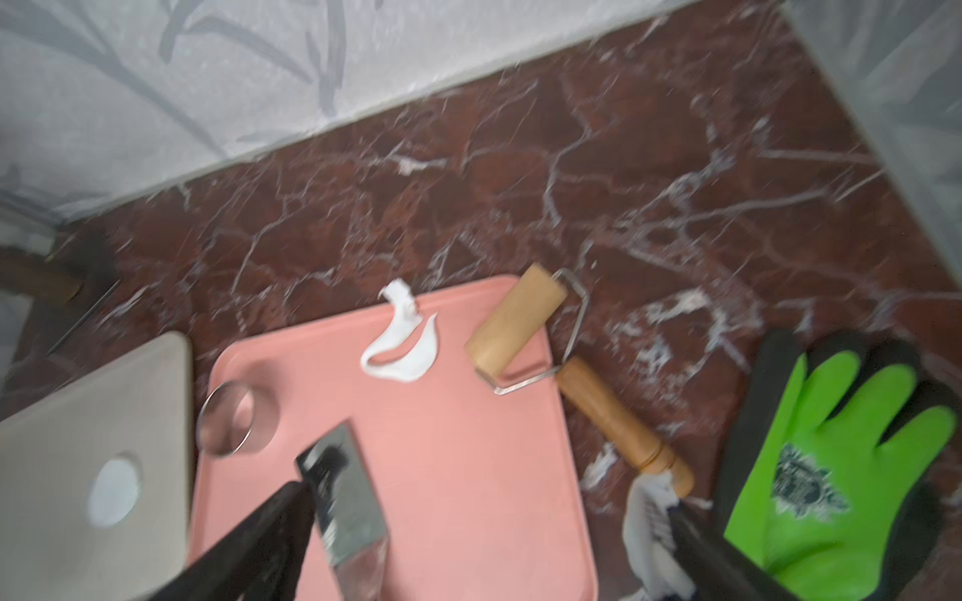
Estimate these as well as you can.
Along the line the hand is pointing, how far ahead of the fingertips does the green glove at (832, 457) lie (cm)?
10.0 cm or so.

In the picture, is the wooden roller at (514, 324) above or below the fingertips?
The wooden roller at (514, 324) appears above the fingertips in the picture.

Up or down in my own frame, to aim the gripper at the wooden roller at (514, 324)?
To aim directly at the wooden roller at (514, 324), the end effector must shift, in its own frame, down.

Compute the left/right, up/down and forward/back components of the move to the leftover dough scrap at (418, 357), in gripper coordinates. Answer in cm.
You'd move 5.4 cm to the left, 10.9 cm down and 21.7 cm forward.

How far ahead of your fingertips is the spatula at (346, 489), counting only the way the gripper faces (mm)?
The spatula at (346, 489): 150 mm.

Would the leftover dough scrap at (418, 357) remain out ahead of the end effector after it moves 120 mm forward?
yes

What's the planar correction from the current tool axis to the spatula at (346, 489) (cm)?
Aligning the claw with the spatula at (346, 489) in gripper coordinates takes 11.9 cm to the left and 20.4 cm down.

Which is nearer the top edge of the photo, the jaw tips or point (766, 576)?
The jaw tips are nearer the top of the photo than point (766, 576).

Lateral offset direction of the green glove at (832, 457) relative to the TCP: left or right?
Right!

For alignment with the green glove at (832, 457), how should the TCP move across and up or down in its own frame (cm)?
The alignment correction needed for the green glove at (832, 457) in the gripper frame is 24.4 cm to the right and 10.1 cm down.

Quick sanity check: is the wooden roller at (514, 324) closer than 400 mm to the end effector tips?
yes

